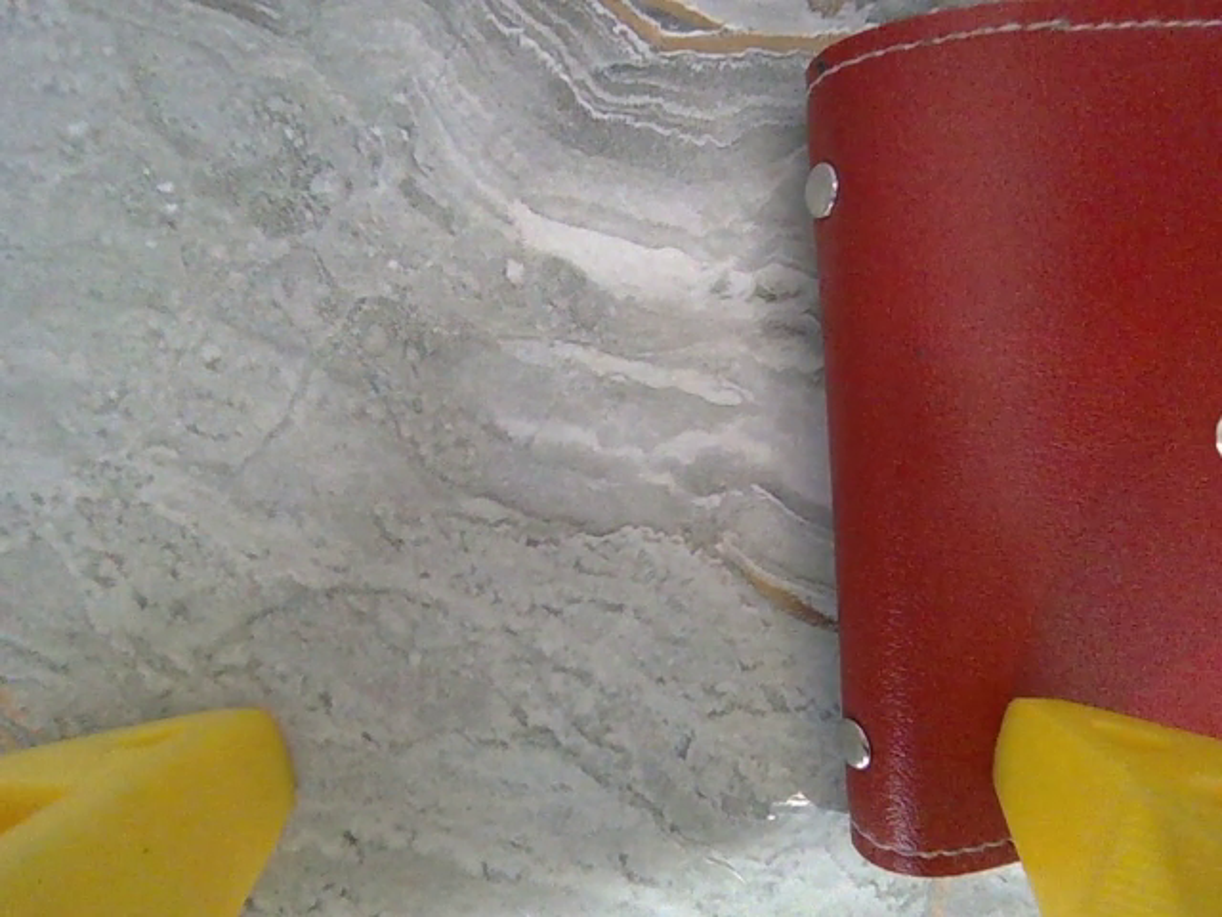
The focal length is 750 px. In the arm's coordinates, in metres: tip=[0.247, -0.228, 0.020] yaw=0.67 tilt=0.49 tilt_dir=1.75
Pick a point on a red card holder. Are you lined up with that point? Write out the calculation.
Red card holder: at (1016, 195)
Spot straight below the gripper: (615, 717)
Offset right in the picture ~ 0.042 m
Offset up in the picture ~ 0.065 m
Picture right, in the arm's axes = (cos(yaw), sin(yaw)) = (cos(0.67), sin(0.67)) = (0.784, 0.621)
Picture up, in the arm's axes = (-sin(yaw), cos(yaw)) = (-0.621, 0.784)
Move = offset right * picture right + offset up * picture up = 0.042 * (0.784, 0.621) + 0.065 * (-0.621, 0.784) = (-0.007, 0.077) m
New position = tip + move = (0.247, -0.228) + (-0.007, 0.077) = (0.240, -0.151) m
Length of the move = sqrt((-0.007)**2 + 0.077**2) = 0.077 m
Lined up (within 0.02 m)? 0.077 >= 0.02, so no
